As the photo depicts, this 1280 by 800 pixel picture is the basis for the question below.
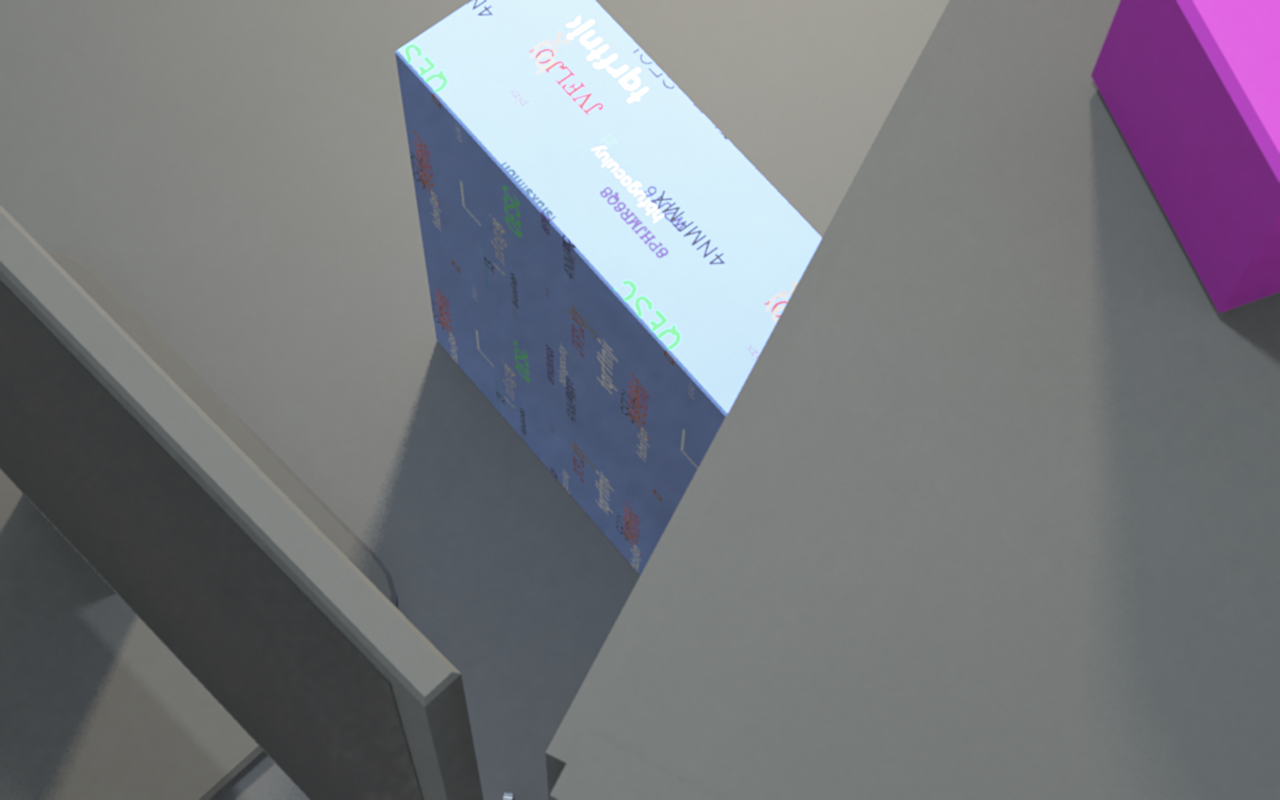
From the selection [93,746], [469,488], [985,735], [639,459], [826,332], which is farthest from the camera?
[469,488]

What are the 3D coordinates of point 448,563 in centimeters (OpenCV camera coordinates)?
(-7.3, 6.2, 83.7)

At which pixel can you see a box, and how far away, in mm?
[591,249], 655 mm

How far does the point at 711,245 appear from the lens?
65.6cm

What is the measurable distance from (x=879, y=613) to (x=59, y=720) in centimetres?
54.0

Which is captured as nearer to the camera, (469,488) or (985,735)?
(985,735)

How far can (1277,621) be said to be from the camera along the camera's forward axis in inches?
12.86

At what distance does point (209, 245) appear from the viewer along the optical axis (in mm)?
889

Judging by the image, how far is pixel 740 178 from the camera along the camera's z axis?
666mm

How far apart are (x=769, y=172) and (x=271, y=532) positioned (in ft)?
1.86

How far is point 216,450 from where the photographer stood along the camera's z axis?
0.37 metres

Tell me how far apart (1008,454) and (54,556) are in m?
0.56

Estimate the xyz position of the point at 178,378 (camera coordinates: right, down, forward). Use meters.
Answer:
(-0.178, -0.008, 0.854)

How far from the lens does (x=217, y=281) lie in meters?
0.88

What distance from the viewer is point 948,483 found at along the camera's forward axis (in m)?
0.33

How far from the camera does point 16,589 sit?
81.9 centimetres

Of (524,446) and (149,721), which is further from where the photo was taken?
(524,446)

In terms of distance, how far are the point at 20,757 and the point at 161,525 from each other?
371mm
